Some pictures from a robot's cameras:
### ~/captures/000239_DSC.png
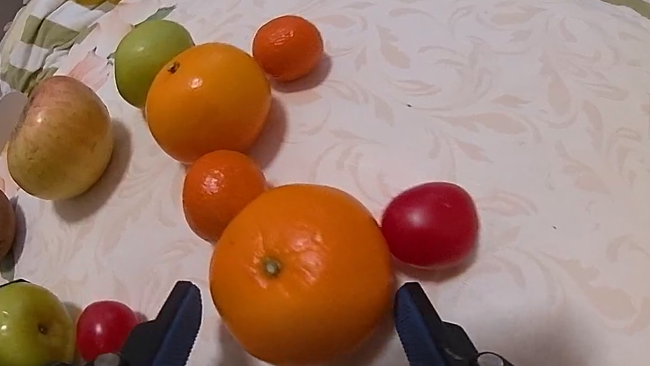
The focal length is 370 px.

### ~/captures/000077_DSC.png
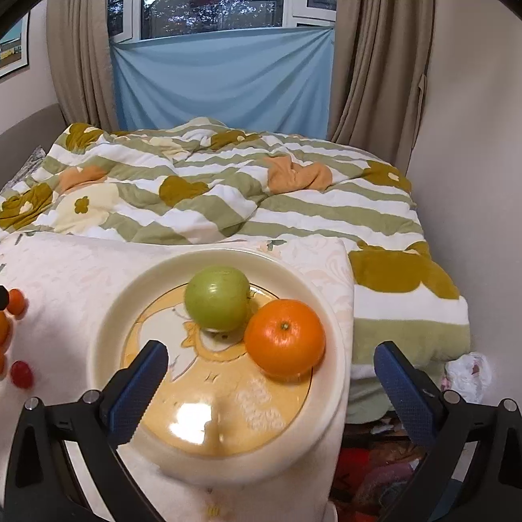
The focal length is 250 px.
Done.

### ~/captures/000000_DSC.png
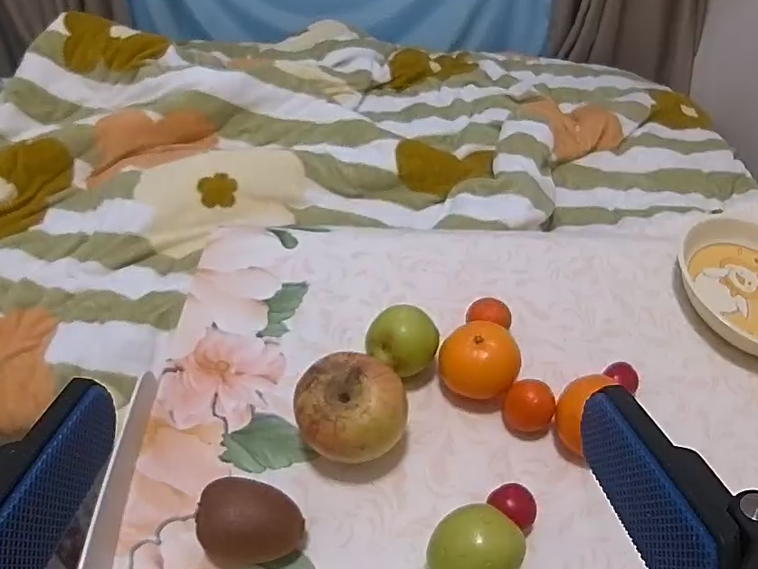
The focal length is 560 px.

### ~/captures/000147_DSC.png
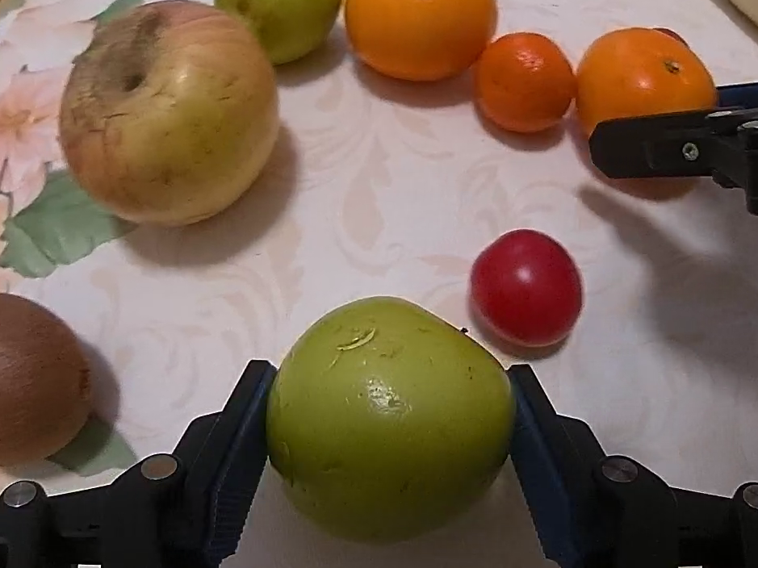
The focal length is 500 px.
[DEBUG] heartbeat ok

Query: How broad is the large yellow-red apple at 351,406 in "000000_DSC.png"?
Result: The large yellow-red apple at 351,406 in "000000_DSC.png" is roughly 6.9 cm across.
